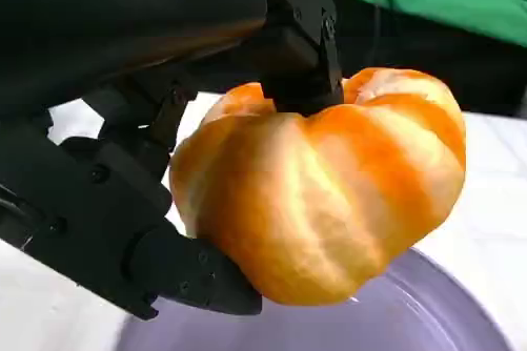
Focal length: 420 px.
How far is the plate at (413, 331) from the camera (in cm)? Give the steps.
Real size: about 19.0 cm
Edge pixels: (130, 319), (489, 319)
Size in pixels = 489 - 130 = 359 px
Depth = focal length * real size / size in pixels = 420 * 19.0 / 359 = 22.2 cm
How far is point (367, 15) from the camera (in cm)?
62.4
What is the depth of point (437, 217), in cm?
11.4
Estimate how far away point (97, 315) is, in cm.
22.5
